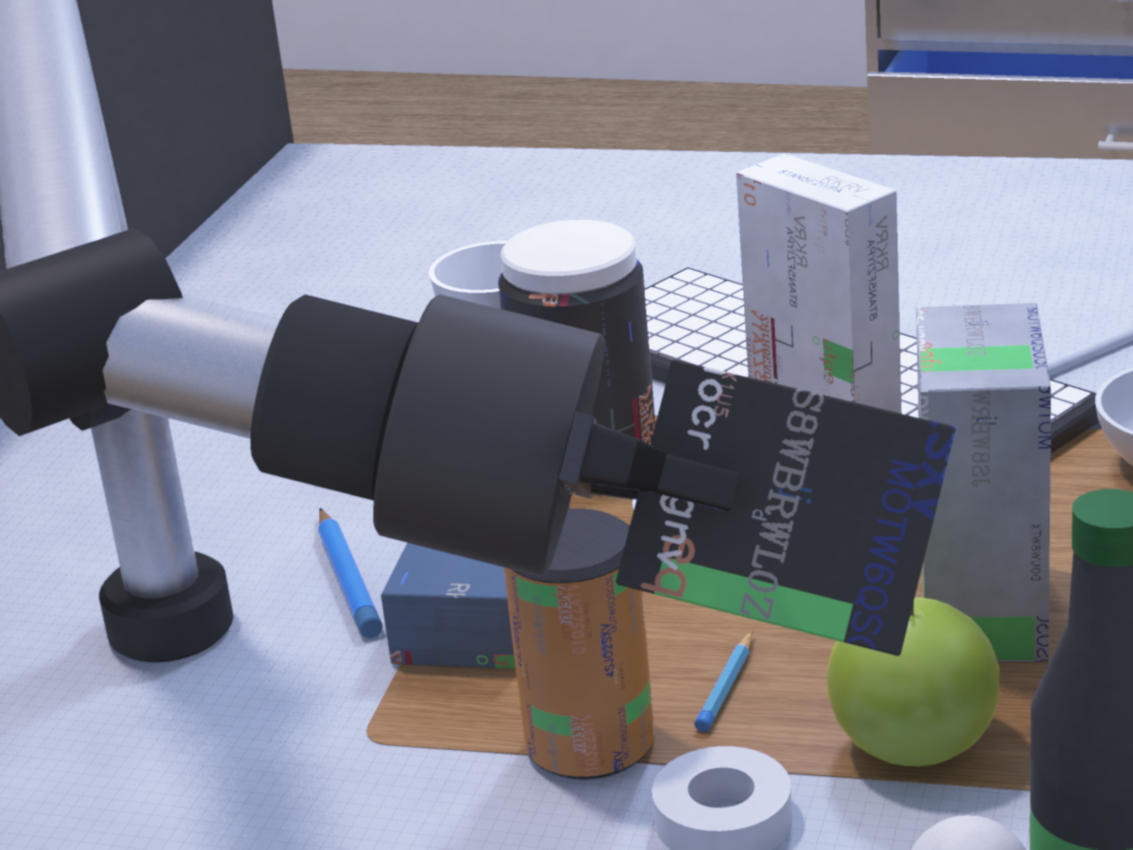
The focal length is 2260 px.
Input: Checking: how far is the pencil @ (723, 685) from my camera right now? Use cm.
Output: Measured from the camera, the pencil @ (723, 685) is 117.0 cm away.
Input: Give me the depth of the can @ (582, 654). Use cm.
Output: From where the picture was taken, the can @ (582, 654) is about 108.3 cm away.
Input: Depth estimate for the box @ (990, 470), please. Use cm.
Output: Seen from the camera, the box @ (990, 470) lies at a depth of 112.7 cm.
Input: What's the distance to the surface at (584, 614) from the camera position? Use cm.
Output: The picture puts the surface at (584, 614) at a depth of 107.3 cm.
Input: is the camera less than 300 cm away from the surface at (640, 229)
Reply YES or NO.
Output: YES
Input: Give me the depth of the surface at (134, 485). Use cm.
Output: The distance between the lens and the surface at (134, 485) is 121.6 cm.
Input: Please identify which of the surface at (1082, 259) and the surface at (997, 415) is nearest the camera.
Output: Looking at the surface at (1082, 259) and the surface at (997, 415), the camera sits closer to the surface at (997, 415).
